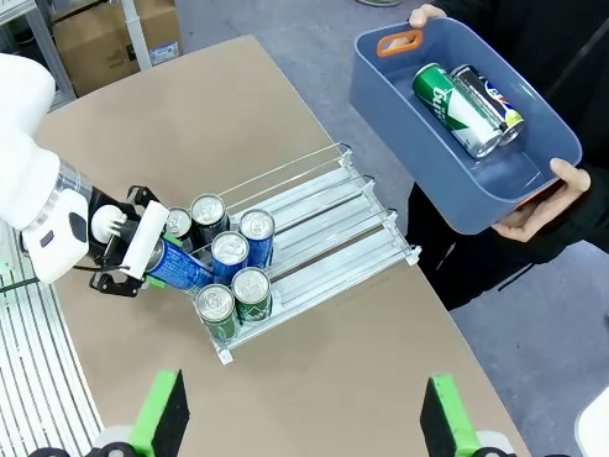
Say the depth of the green can at pixel (446, 108). A rough figure will do.
=> About 54cm.
What's the distance to the dispenser at pixel (329, 219) from the camera position? A rough figure will do.
=> 79cm, roughly.
What distance separates the dark can at pixel (489, 95) from the camera? A rough figure will do.
=> 53cm from the camera.
How far is it from the dispenser at pixel (329, 219) over to point (489, 187)? A rough figure will do.
=> Looks like 33cm.
What depth would a depth sensor at the camera report for point (457, 368)? A rough figure will do.
=> About 69cm.
Not the pixel distance, the real one: how far is the dark can at pixel (489, 95) from the green can at pixel (446, 108)? A rough figure will do.
=> Looks like 6cm.
Tell me the distance between the camera and point (73, 332). A rough figure will do.
=> 67cm.
